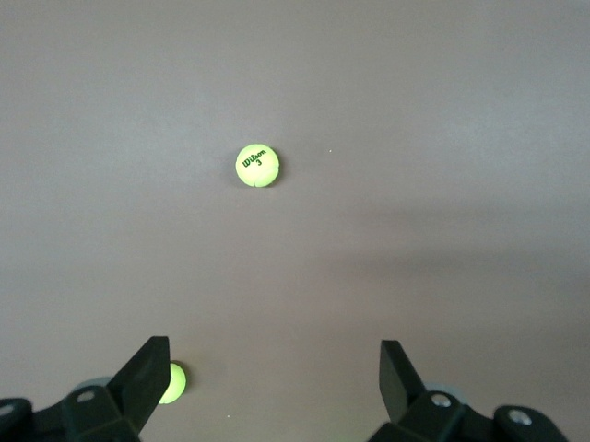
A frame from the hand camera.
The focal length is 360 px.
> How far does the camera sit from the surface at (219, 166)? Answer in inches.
24.0 in
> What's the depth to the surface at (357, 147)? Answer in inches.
23.7 in
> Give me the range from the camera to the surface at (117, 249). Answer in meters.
0.633 m
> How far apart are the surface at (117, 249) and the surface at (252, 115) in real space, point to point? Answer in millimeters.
335 mm
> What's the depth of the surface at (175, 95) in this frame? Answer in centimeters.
59.4 cm
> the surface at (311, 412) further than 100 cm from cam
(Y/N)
N
